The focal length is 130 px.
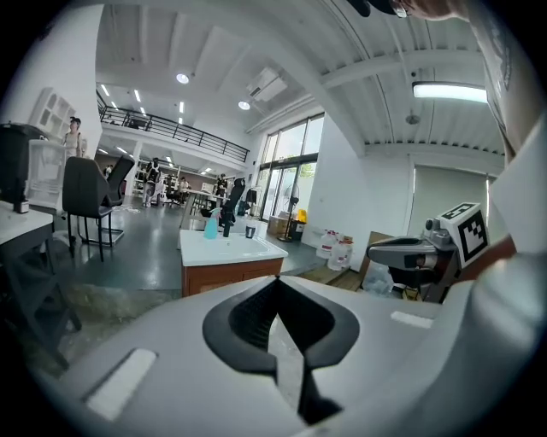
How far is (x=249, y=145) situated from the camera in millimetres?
6499

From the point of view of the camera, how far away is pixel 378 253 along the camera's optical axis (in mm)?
165

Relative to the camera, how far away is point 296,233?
3322mm

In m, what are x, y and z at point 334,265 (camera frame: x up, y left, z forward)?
(-0.823, -1.035, 2.037)

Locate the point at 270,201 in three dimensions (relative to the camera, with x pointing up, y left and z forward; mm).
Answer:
(638, 164, 5192)

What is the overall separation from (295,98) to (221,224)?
5.256m

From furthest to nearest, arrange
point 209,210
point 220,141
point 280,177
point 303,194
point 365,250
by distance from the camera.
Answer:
point 220,141 > point 280,177 > point 303,194 > point 365,250 > point 209,210

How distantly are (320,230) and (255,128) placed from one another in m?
5.819

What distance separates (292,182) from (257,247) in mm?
3924

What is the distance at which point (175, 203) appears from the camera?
4457mm

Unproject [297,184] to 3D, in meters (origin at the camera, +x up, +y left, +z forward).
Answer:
(1.102, -0.781, 4.214)

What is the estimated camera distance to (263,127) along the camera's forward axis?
214.06 inches

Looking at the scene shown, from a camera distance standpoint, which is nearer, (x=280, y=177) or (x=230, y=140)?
(x=280, y=177)

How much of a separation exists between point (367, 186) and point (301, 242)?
6.696 ft

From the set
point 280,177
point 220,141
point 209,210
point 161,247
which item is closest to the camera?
point 161,247

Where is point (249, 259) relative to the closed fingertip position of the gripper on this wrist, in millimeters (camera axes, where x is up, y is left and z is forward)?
(-169, 141, 539)

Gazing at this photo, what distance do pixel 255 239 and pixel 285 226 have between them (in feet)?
8.945

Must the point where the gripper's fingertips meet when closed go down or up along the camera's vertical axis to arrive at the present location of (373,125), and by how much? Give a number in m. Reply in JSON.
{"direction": "up", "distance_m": 1.708}

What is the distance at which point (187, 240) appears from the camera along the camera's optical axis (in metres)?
0.629

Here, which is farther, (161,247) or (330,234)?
(330,234)

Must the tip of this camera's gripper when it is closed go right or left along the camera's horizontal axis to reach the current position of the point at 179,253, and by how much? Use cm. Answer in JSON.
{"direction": "left", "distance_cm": 110.9}

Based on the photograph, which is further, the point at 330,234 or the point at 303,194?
the point at 303,194

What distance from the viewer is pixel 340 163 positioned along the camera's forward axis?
2.856 meters

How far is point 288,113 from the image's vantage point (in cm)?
424.3

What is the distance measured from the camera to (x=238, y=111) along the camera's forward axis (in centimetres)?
529.2

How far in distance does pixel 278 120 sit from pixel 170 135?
15.678 ft

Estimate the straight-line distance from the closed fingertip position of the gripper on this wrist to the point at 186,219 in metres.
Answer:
1.633
